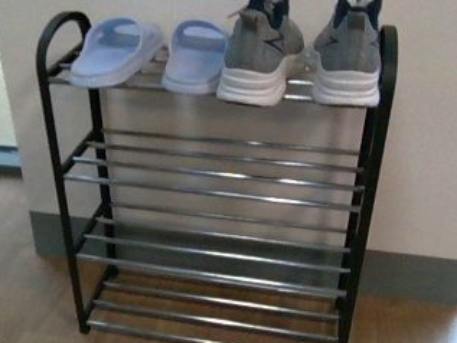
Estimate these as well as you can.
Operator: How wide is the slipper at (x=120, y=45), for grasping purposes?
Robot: To fit around the slipper at (x=120, y=45), the fingers should spread 9.6cm.
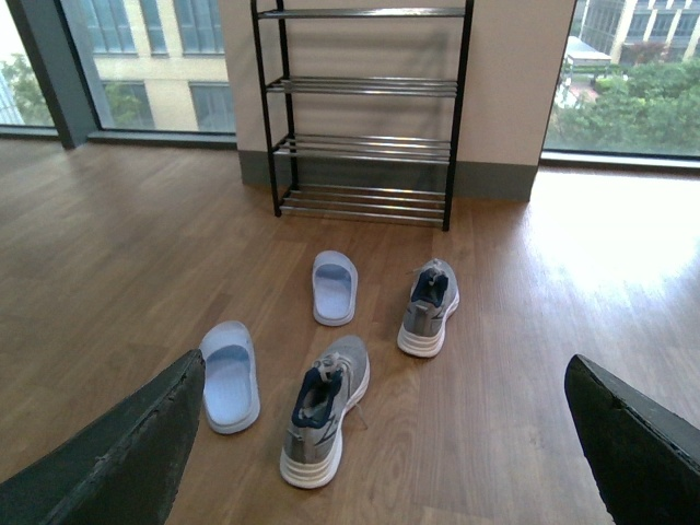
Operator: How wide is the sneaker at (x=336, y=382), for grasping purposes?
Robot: To fit around the sneaker at (x=336, y=382), the fingers should spread 7.2cm.
